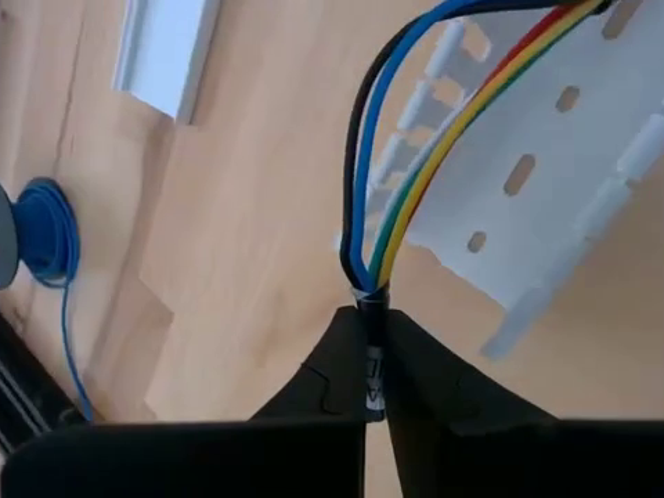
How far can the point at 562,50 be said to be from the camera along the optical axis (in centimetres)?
13.2

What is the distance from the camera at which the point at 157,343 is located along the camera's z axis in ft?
0.813

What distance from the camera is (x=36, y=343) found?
0.318 metres

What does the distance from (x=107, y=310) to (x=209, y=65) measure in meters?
0.158

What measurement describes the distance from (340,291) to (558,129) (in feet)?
0.316

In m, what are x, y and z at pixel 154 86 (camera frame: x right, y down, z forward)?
(-0.088, -0.081, 0.222)

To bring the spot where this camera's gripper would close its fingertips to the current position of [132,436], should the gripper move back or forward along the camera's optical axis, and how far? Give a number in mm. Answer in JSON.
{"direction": "back", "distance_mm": 75}

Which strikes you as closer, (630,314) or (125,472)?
(125,472)

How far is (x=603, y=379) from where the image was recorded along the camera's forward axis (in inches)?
5.37

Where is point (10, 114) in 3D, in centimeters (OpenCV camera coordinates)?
(-21.7, -9.1, 30.1)

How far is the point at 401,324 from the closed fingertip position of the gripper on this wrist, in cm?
1.7

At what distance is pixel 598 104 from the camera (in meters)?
0.129

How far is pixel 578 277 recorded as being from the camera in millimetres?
137

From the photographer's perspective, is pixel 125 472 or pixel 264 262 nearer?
pixel 125 472

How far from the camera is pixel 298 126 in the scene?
0.184 metres

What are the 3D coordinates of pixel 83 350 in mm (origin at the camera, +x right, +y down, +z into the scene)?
(-160, 66, 287)

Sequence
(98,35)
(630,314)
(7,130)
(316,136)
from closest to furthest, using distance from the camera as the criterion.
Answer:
1. (630,314)
2. (316,136)
3. (98,35)
4. (7,130)

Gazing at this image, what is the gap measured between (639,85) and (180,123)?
7.27 inches

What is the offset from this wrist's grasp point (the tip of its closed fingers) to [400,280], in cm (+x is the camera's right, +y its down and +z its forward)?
(1.5, -0.8, 5.9)

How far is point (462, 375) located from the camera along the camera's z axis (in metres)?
0.070

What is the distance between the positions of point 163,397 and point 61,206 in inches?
5.28

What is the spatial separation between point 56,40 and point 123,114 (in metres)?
0.076

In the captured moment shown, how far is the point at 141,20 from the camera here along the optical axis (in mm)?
223

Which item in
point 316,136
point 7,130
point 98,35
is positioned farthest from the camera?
point 7,130

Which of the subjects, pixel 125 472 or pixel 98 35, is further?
pixel 98 35

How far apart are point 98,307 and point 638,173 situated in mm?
278

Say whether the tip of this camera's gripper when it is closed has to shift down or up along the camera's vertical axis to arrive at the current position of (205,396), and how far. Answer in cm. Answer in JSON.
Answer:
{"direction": "down", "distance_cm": 5.7}
